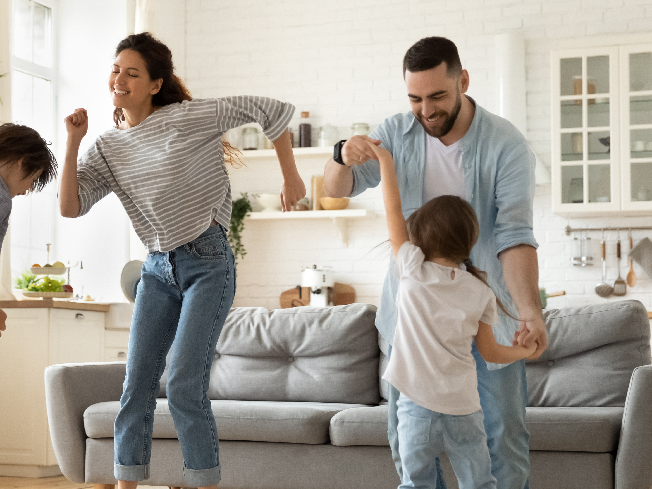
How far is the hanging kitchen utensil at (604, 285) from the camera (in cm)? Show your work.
Endpoints: (603, 239), (603, 297)
Actual span ≈ 33.9 cm
Apparent span = 297 − 239 = 58 px
Focal length ≈ 1020 px
Depth = focal length × actual span / apparent span = 1020 × 33.9 / 58 = 596.2 cm
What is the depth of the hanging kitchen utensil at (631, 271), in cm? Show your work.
Endpoints: (631, 235), (631, 287)
Actual span ≈ 30.7 cm
Apparent span = 287 − 235 = 52 px
Depth = focal length × actual span / apparent span = 1020 × 30.7 / 52 = 602.2 cm
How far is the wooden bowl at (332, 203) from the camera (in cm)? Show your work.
Endpoints: (318, 202), (349, 202)
Actual span ≈ 19.8 cm
Apparent span = 349 − 318 = 31 px
Depth = focal length × actual span / apparent span = 1020 × 19.8 / 31 = 651.5 cm
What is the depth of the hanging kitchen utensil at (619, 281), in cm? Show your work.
Endpoints: (619, 237), (616, 295)
Actual span ≈ 34.1 cm
Apparent span = √((619 − 616)² + (295 − 237)²) = 58 px
Depth = focal length × actual span / apparent span = 1020 × 34.1 / 58 = 599.7 cm
